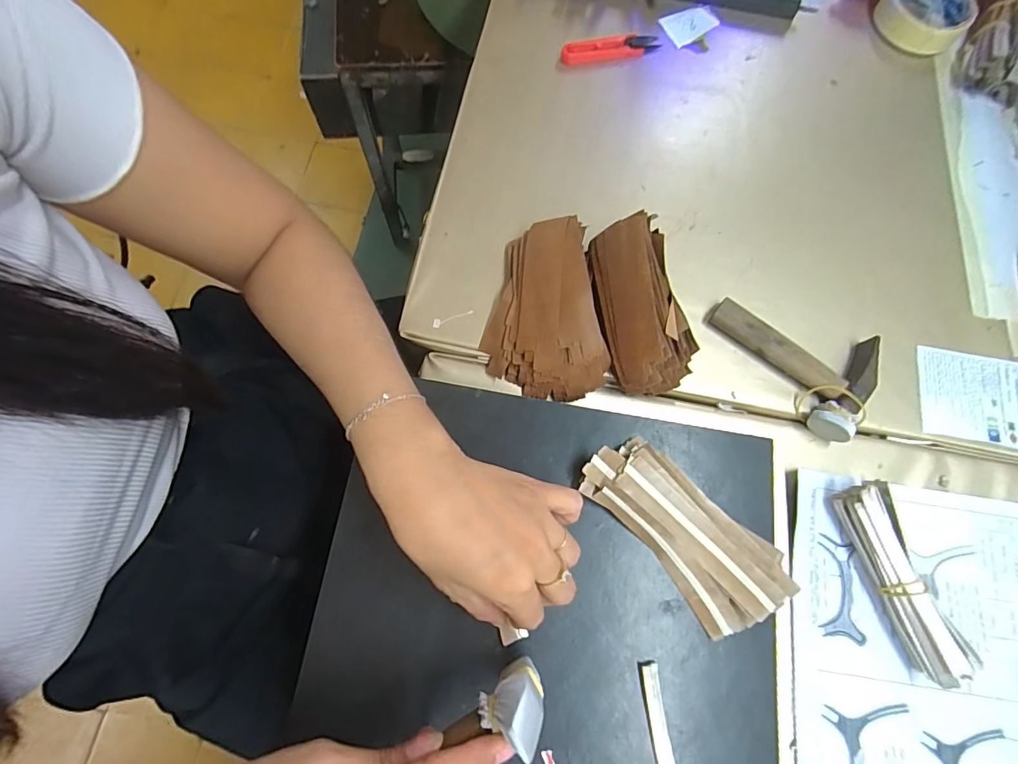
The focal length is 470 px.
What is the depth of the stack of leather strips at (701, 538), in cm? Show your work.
Edges: (604, 446), (763, 621)
Actual span ≈ 16.0 cm
Span in the image = sqrt((763 - 604)^2 + (621 - 446)^2) = 236 px
Distance from the camera = focal length * actual span / span in the image = 470 * 16.0 / 236 = 31.9 cm
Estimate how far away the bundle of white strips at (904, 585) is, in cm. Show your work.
Edges: (851, 486), (958, 687)
Actual span ≈ 16.0 cm
Span in the image = sqrt((958 - 851)^2 + (687 - 486)^2) = 228 px
Distance from the camera = focal length * actual span / span in the image = 470 * 16.0 / 228 = 33.0 cm
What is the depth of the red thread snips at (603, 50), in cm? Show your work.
Edges: (559, 56), (660, 42)
Actual span ≈ 10.1 cm
Span in the image = sqrt((660 - 559)^2 + (56 - 42)^2) = 102 px
Distance from the camera = focal length * actual span / span in the image = 470 * 10.1 / 102 = 46.5 cm
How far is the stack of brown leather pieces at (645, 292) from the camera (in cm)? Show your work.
Edges: (613, 223), (666, 392)
Actual span ≈ 14.0 cm
Span in the image = sqrt((666 - 613)^2 + (392 - 223)^2) = 177 px
Distance from the camera = focal length * actual span / span in the image = 470 * 14.0 / 177 = 37.2 cm
